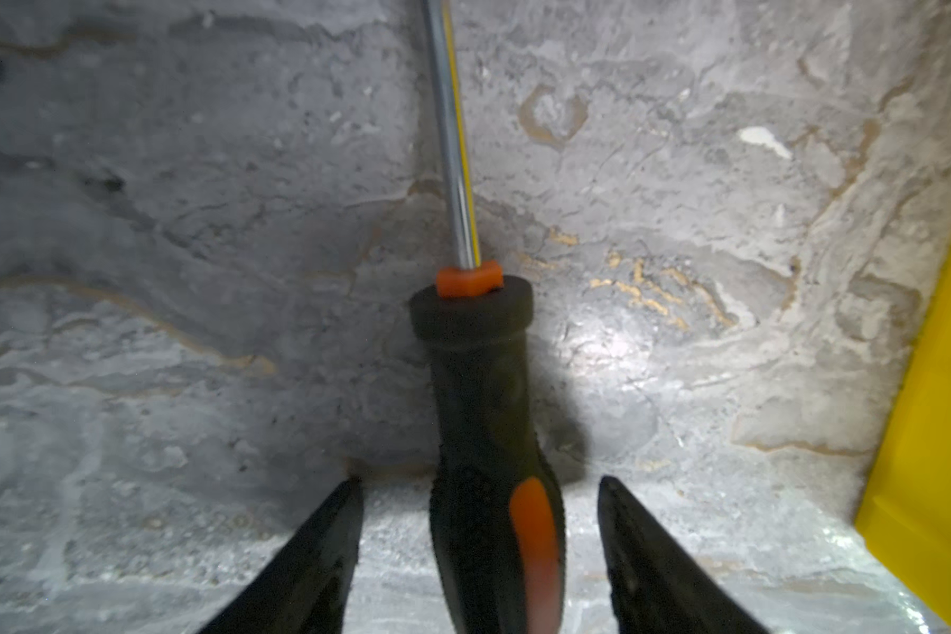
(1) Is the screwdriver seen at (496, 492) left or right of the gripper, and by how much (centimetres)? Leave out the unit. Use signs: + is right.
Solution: 0.3
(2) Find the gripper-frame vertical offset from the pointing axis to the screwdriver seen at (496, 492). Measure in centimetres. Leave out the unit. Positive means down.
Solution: -2.3
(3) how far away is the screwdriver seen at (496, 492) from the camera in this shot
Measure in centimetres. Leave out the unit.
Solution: 7.2
